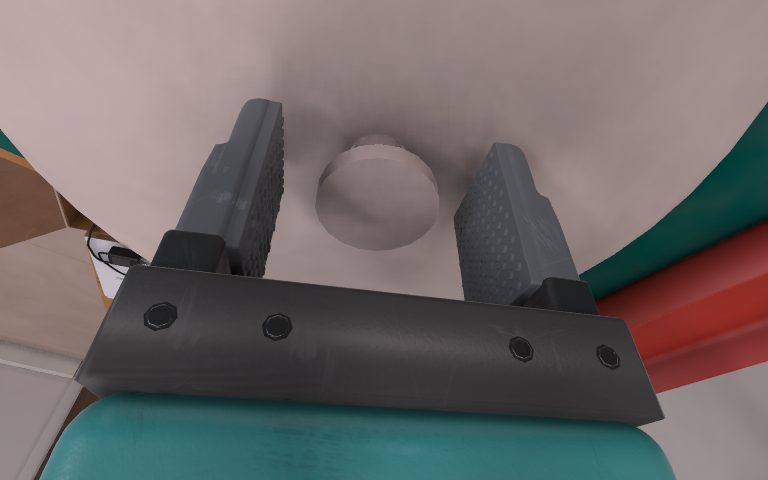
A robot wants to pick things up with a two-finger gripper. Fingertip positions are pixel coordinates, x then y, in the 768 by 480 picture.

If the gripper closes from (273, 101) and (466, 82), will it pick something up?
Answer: No

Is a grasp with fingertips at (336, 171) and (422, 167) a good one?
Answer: No

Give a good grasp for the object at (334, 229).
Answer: [[293, 168], [465, 169]]

